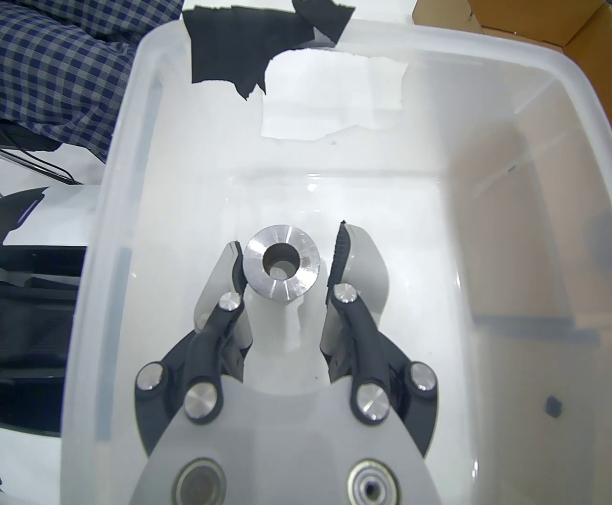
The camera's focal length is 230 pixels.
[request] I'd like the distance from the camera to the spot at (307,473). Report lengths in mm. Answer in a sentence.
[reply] That's 46 mm.
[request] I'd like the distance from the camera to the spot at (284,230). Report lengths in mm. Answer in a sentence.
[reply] That's 115 mm.
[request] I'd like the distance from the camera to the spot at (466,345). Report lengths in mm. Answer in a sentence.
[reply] That's 149 mm.
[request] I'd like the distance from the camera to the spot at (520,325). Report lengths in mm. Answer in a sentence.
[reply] That's 115 mm.
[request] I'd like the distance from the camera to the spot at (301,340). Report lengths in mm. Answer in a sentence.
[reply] That's 151 mm.
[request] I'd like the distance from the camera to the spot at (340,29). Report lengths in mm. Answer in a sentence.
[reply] That's 85 mm.
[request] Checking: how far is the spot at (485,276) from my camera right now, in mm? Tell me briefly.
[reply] Close to 140 mm.
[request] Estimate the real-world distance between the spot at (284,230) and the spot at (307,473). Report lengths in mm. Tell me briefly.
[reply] Approximately 90 mm.
